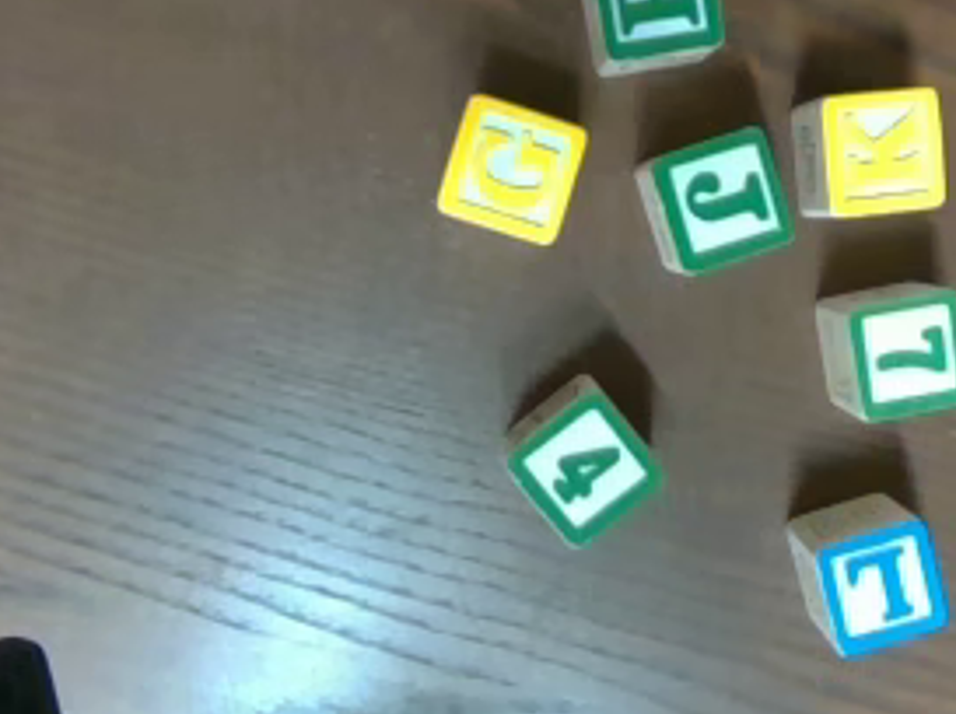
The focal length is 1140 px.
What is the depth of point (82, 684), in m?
0.307
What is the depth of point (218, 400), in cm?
30.4
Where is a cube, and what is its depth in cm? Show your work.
Location: (866, 568)
Edges: (847, 502), (890, 646)
Size in pixels = √((890 − 847)² + (646 − 502)²) = 150 px
Real size ≈ 3.9 cm
Depth = focal length × real size / size in pixels = 1140 × 3.9 / 150 = 29.6 cm
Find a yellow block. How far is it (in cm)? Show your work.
Location: (516, 148)
Edges: (452, 150), (572, 190)
Size in pixels = √((572 − 452)² + (190 − 150)²) = 126 px
Real size ≈ 3.0 cm
Depth = focal length × real size / size in pixels = 1140 × 3.0 / 126 = 27.1 cm
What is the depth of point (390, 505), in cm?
31.1
